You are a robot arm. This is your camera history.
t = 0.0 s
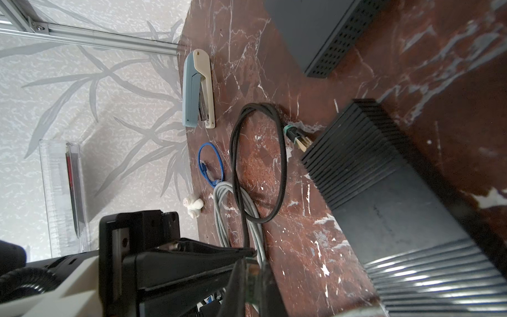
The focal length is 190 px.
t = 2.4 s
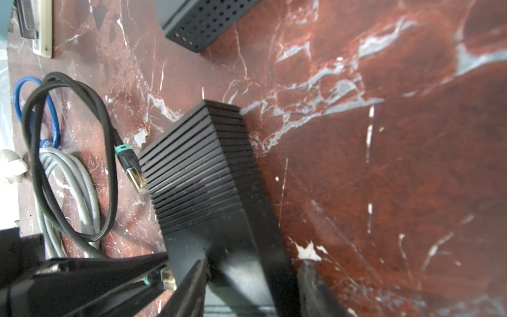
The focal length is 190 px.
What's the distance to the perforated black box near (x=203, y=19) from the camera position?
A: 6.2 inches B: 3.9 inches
B
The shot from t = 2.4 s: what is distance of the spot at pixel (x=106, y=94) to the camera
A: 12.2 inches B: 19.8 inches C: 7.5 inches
C
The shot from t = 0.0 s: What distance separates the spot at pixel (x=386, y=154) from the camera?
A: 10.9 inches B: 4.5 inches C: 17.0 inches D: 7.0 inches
B
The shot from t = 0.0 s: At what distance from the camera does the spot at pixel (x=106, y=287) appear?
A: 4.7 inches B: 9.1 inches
A
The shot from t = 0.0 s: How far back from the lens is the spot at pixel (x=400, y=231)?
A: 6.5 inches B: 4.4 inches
B
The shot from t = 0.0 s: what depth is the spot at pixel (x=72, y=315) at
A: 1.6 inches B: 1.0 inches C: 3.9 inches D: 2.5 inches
D
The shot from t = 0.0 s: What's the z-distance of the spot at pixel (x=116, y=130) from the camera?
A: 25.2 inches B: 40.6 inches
A
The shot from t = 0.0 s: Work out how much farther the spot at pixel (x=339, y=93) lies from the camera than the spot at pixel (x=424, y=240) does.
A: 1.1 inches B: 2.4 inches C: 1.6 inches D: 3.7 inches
B
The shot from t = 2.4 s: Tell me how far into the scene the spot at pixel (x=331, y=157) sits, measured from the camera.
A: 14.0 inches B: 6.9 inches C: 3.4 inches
C
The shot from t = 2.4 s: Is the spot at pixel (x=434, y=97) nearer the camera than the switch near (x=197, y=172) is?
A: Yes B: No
A
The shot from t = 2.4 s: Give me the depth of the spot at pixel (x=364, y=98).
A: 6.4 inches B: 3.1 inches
B
